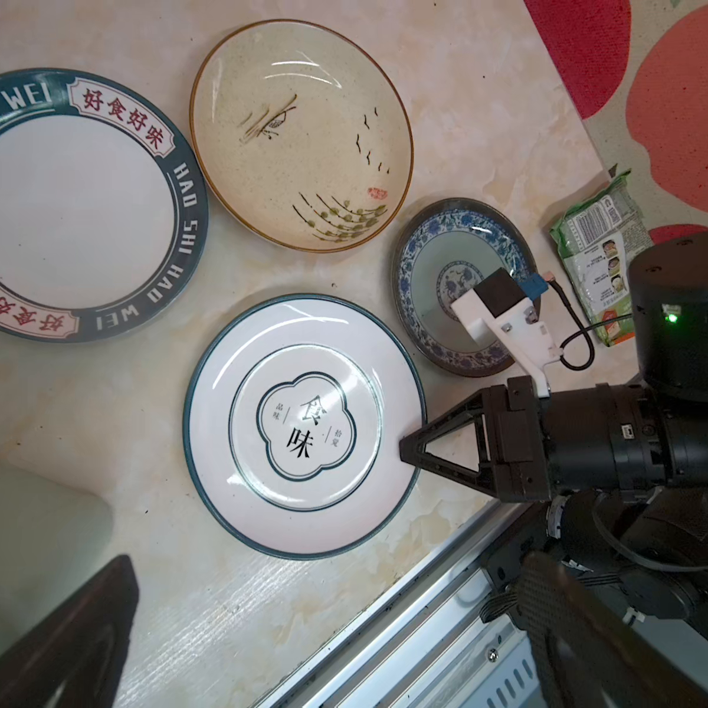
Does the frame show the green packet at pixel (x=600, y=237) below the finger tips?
No.

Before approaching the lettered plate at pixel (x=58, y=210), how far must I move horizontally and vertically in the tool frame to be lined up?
18.8 centimeters to the left / 4.4 centimeters up.

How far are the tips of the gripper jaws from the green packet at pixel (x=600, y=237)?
Approx. 43.8 centimeters.

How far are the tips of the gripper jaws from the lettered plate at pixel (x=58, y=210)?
Approx. 30.0 centimeters.

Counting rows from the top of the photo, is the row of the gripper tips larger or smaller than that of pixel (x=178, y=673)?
Smaller.

